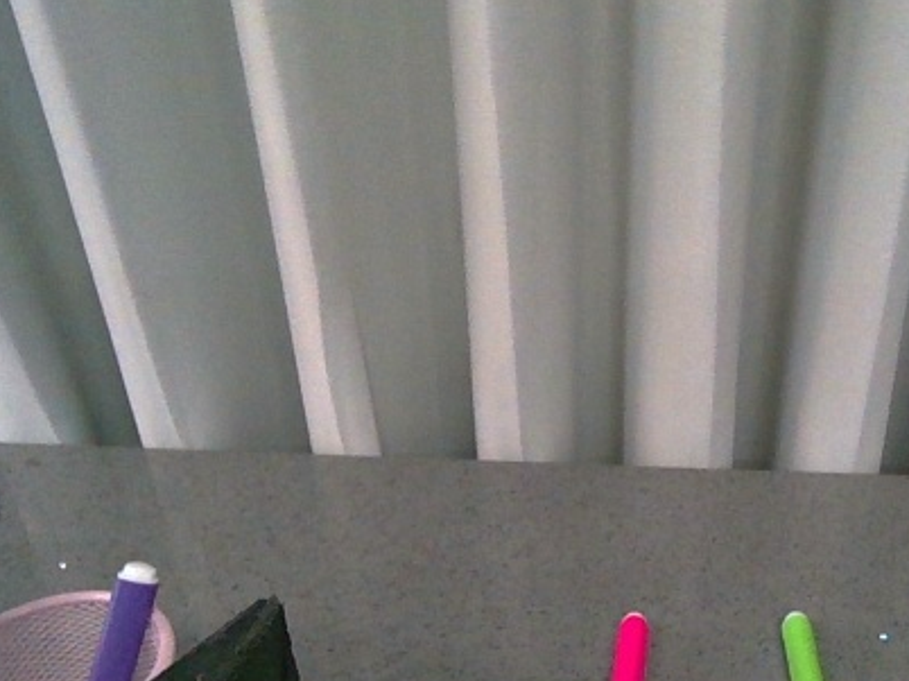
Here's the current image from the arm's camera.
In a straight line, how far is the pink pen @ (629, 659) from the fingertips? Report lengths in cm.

About 36.9 centimetres.

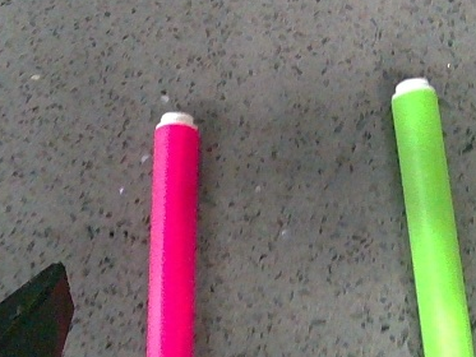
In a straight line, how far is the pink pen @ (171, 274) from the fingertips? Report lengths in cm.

About 7.2 centimetres.

